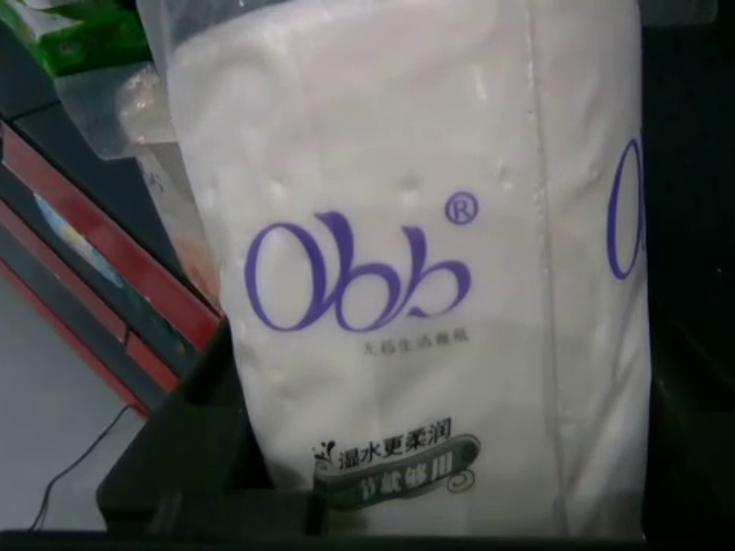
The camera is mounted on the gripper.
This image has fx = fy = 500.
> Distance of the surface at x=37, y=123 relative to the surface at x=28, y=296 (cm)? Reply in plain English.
A straight line from the surface at x=28, y=296 to the surface at x=37, y=123 would be 102.7 cm long.
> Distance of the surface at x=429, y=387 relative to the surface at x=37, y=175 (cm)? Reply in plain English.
A straight line from the surface at x=37, y=175 to the surface at x=429, y=387 would be 59.5 cm long.
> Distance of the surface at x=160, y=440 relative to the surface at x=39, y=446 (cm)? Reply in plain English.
A straight line from the surface at x=39, y=446 to the surface at x=160, y=440 would be 144.4 cm long.
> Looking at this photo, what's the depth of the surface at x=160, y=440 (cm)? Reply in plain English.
The range from the camera to the surface at x=160, y=440 is 7.8 cm.
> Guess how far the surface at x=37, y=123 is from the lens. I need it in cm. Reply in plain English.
From where the picture was taken, the surface at x=37, y=123 is about 56.5 cm away.
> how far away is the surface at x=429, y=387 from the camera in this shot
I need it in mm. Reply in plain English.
The camera sees the surface at x=429, y=387 at a depth of 71 mm.
